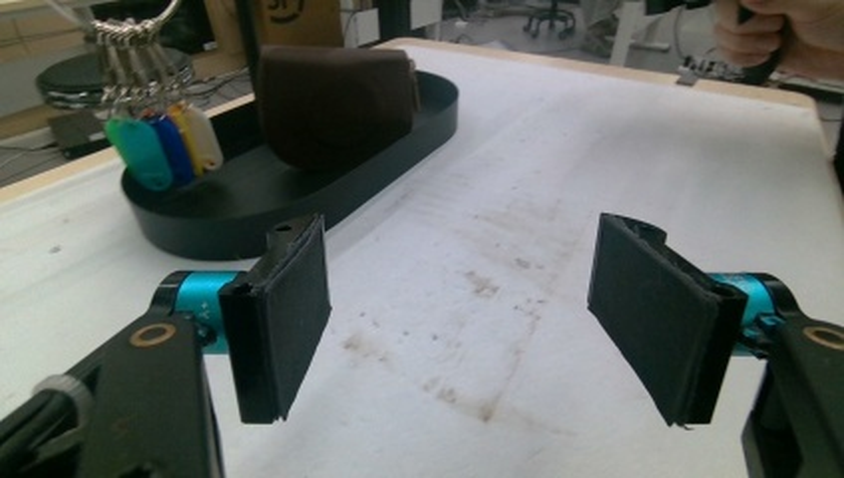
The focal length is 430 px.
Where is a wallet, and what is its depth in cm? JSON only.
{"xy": [335, 94], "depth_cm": 28.8}
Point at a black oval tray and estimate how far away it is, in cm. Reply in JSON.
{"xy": [243, 192], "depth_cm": 31.2}
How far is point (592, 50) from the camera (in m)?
2.791
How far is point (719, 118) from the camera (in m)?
0.415
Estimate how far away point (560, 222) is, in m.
0.281
